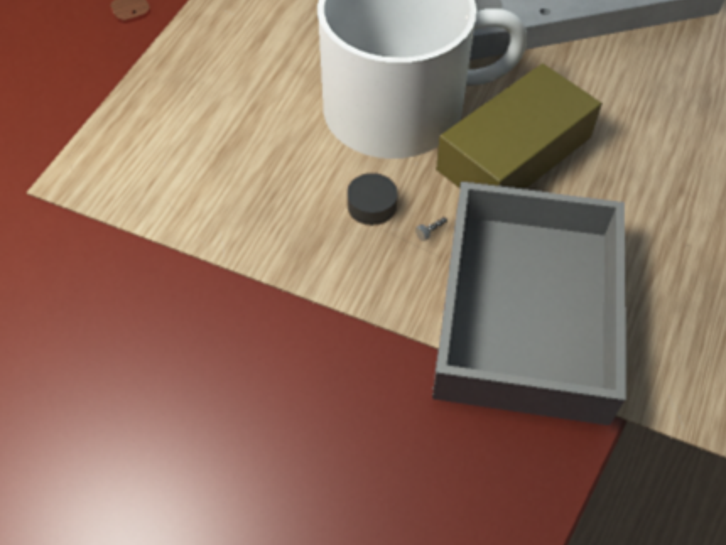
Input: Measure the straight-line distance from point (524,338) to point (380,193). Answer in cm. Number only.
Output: 12
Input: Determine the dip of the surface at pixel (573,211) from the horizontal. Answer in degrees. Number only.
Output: 90
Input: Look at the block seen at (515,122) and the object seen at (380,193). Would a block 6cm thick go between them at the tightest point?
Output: no
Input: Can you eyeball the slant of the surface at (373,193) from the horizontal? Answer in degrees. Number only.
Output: 0
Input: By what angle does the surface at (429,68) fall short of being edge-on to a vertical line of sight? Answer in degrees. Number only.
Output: 0
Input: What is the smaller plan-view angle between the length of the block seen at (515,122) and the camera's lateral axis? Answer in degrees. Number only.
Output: 43
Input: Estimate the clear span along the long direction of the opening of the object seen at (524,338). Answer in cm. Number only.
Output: 11
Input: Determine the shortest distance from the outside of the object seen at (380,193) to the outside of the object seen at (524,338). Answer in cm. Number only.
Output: 4
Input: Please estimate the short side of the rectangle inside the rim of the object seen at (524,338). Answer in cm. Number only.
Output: 8
